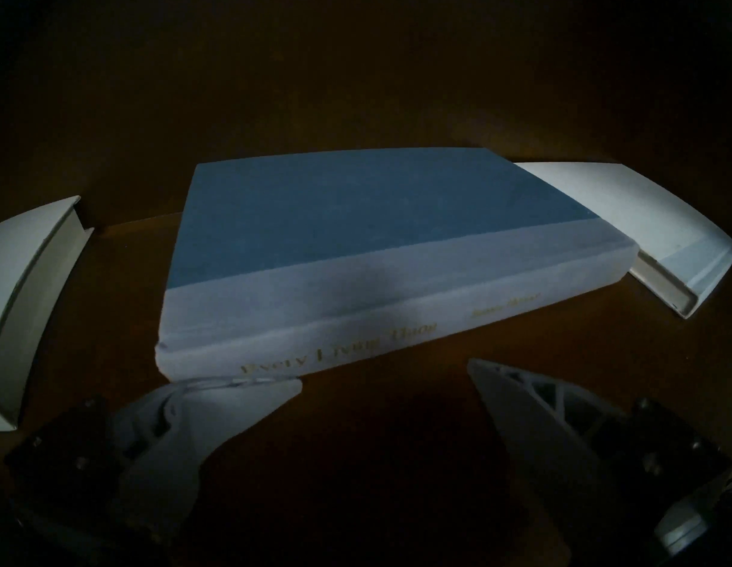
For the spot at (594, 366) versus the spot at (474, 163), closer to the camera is the spot at (594, 366).
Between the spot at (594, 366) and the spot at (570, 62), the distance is 28.1 centimeters.
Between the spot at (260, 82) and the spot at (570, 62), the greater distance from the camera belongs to the spot at (570, 62).
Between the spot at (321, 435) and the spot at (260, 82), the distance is 20.1 centimeters.
